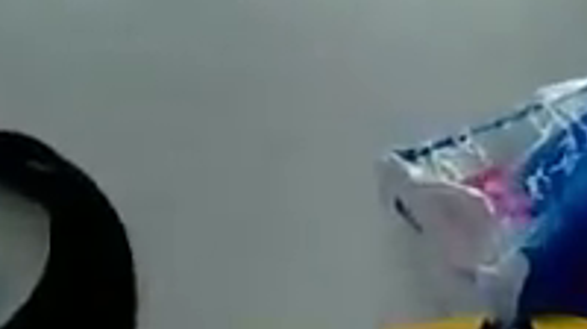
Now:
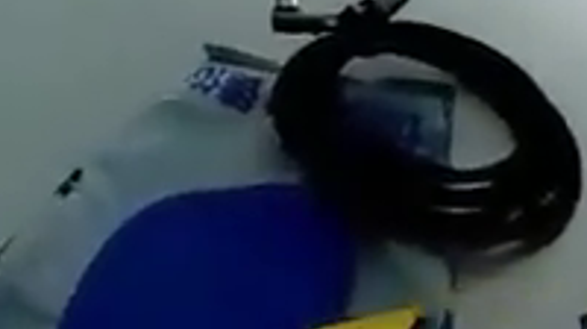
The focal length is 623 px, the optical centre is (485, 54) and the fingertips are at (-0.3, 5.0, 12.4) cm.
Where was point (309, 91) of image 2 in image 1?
out of view
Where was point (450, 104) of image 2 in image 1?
out of view
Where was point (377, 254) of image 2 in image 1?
out of view
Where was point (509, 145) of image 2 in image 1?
[34, 281]
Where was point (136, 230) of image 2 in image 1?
out of view
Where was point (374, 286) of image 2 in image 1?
out of view
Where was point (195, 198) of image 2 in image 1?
out of view
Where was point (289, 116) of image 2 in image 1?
out of view
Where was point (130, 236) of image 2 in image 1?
out of view
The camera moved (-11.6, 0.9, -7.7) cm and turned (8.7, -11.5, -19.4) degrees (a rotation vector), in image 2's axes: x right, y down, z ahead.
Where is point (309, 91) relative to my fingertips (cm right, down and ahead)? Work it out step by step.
Match in image 1: out of view, so can't triangulate
Depth by eye ≈ 20.4 cm
Right of the camera = (x − centre x) × depth ÷ focal length = (309 − 485) × 20.4 ÷ 623 = -5.8 cm
Down from the camera = (y − centre y) × depth ÷ focal length = (91 − 54) × 20.4 ÷ 623 = 1.2 cm
Offset = (right, down, depth) − fingertips = (-5.8, 1.2, 20.4) − (-0.3, 5.0, 12.4) = (-5.5, -3.8, 8.0) cm
Is that point where the fingertips would close? no
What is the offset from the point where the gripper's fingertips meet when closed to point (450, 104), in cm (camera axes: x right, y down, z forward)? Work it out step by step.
Match in image 1: out of view, so can't triangulate
Depth by eye ≈ 21.6 cm
Right of the camera = (x − centre x) × depth ÷ focal length = (450 − 485) × 21.6 ÷ 623 = -1.2 cm
Down from the camera = (y − centre y) × depth ÷ focal length = (104 − 54) × 21.6 ÷ 623 = 1.7 cm
Offset = (right, down, depth) − fingertips = (-1.2, 1.7, 21.6) − (-0.3, 5.0, 12.4) = (-0.9, -3.3, 9.2) cm
Is that point where the fingertips would close? no
